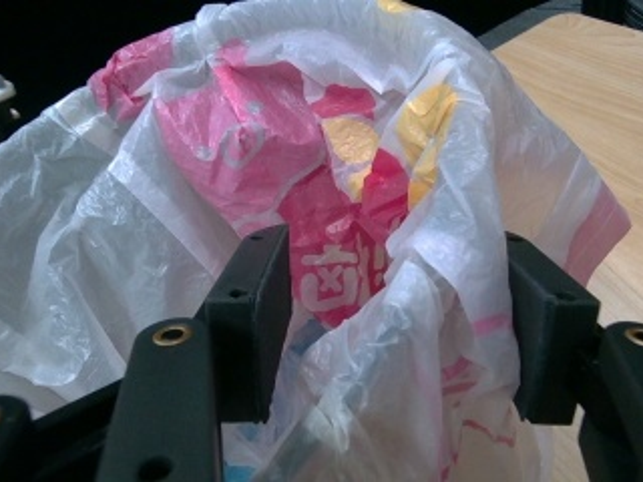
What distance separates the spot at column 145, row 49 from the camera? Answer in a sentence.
Measured from the camera, the spot at column 145, row 49 is 7.5 inches away.
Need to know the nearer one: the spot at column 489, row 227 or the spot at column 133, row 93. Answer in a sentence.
The spot at column 489, row 227 and the spot at column 133, row 93 differ in depth, and the closer of them is the spot at column 489, row 227.
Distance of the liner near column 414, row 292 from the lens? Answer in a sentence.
In this image, the depth of the liner near column 414, row 292 is roughly 2.6 inches.
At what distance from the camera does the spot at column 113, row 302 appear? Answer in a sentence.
Relative to the camera, the spot at column 113, row 302 sits at a depth of 7.1 inches.
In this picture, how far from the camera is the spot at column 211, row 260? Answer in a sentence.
In this image, the depth of the spot at column 211, row 260 is roughly 7.5 inches.
